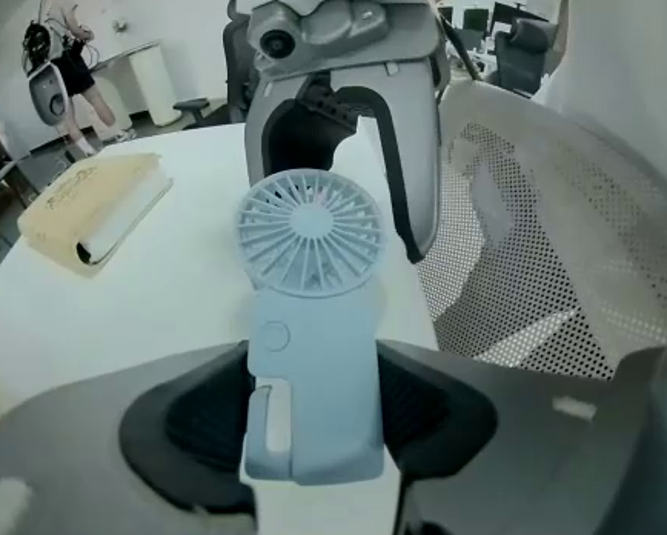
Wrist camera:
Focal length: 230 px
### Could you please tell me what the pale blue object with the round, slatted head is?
It is a small handheld fan.

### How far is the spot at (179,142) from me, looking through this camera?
About 32.4 cm

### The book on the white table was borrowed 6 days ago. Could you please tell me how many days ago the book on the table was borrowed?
6 days ago

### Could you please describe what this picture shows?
A gripper holds a pale blue handheld fan over a white table with a thick yellowish book on it, with office chairs and a person in the background.

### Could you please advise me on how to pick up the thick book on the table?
Grip it firmly across both covers so that it doesn't fall open.

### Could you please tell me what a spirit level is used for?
A spirit level is used to check whether a surface is perfectly horizontal or vertical.

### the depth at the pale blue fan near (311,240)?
About 9.7 cm

